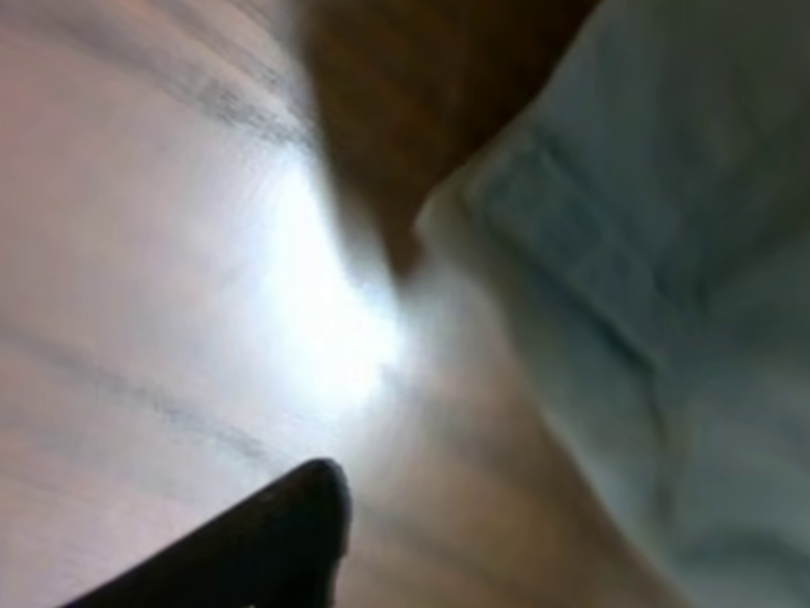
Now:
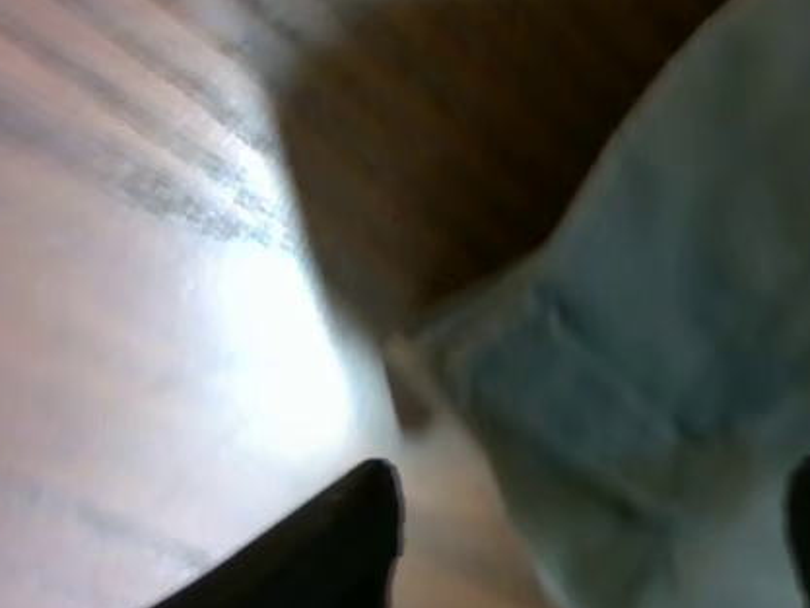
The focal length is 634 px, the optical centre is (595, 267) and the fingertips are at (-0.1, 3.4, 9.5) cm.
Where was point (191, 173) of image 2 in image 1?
[254, 86]
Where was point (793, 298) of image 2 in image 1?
[745, 171]
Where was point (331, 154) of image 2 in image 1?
[368, 69]
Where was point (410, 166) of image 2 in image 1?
[431, 75]
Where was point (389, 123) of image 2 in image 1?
[412, 40]
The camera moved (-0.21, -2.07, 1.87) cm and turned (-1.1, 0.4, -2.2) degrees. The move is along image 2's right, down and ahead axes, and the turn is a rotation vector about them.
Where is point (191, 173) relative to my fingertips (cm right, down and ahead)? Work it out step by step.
Same point in image 1: (254, 86)
Lens distortion: small
With the camera's turn undone = (254, 86) rotated by (1.1, -0.4, 2.2) degrees = (254, 59)
Shift in y = 59 − 173 = -114 px
Pixels from centre = 59 − 267 = -208 px
Depth = (focal length × move down − pixels from centre × move ahead) / shift = (634 × (-2.07) − (-208) × 1.87) / (-114) = (-1312.38 − (-388.96)) / (-114) = -923.42 / (-114) = 8.1 cm
Right of the camera = (x − centre x) × depth / focal length = (191 − 595) × 8.1 / 634 = -5.2 cm
Down from the camera = (y − centre y) × depth / focal length = (173 − 267) × 8.1 / 634 = -1.2 cm
From the fingertips = (right, down, depth) − fingertips = (-5.2, -1.2, 8.1) − (-0.1, 3.4, 9.5) = (-5.1, -4.6, -1.4) cm
Between the fingers? no
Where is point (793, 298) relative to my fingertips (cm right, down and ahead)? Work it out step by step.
Same point in image 1: (745, 171)
Lens distortion: small
With the camera's turn undone = (745, 171) rotated by (1.1, -0.4, 2.2) degrees = (745, 164)
Shift in y = 164 − 298 = -134 px
Pixels from centre = 164 − 267 = -103 px
Depth = (focal length × move down − pixels from centre × move ahead) / shift = (634 × (-2.07) − (-103) × 1.87) / (-134) = (-1312.38 − (-192.61)) / (-134) = -1119.77 / (-134) = 8.4 cm
Right of the camera = (x − centre x) × depth / focal length = (793 − 595) × 8.4 / 634 = 2.6 cm
Down from the camera = (y − centre y) × depth / focal length = (298 − 267) × 8.4 / 634 = 0.4 cm
From the fingertips = (right, down, depth) − fingertips = (2.6, 0.4, 8.4) − (-0.1, 3.4, 9.5) = (2.7, -3.0, -1.1) cm
Between the fingers? no
